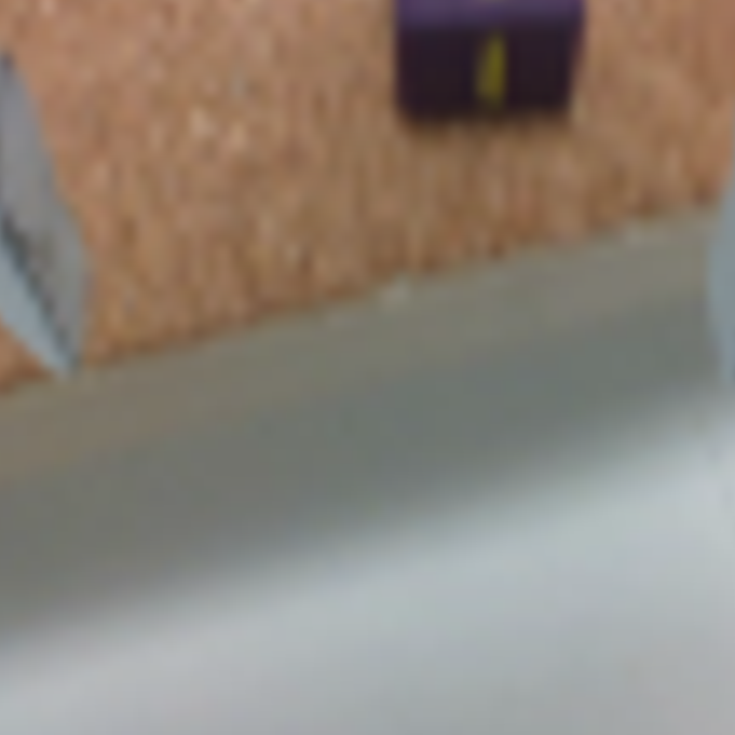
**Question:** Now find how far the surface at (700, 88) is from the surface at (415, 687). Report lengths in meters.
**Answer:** Estimated: 0.158 meters.

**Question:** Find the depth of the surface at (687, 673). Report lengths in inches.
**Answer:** I'd say 13.7 inches.

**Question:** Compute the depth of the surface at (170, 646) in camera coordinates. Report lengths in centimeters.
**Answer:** 35.6 centimeters.

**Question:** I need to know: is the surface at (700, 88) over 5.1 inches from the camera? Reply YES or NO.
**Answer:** YES.

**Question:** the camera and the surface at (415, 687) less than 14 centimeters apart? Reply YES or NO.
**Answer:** NO.

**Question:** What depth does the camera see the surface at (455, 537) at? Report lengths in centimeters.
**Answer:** Close to 36.3 centimeters.

